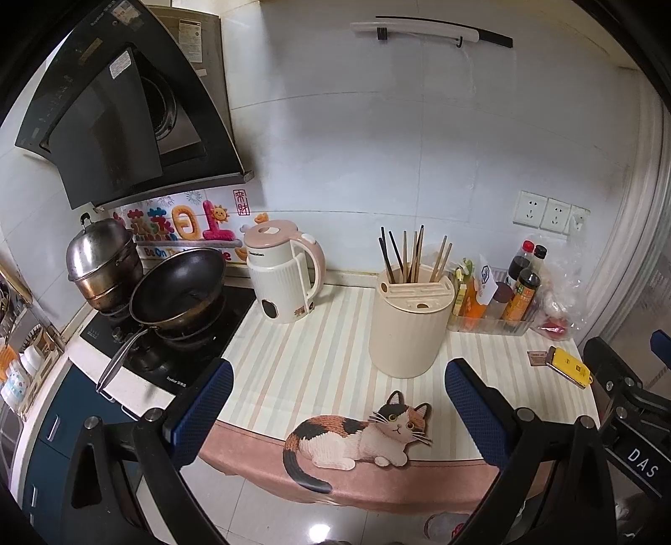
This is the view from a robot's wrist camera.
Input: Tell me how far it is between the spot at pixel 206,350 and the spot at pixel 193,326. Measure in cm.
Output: around 7.5 cm
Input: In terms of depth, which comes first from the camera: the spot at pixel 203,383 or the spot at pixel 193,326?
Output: the spot at pixel 203,383
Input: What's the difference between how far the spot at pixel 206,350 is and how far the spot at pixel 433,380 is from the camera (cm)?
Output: around 9.2 cm
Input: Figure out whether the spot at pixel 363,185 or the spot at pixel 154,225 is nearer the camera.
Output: the spot at pixel 363,185
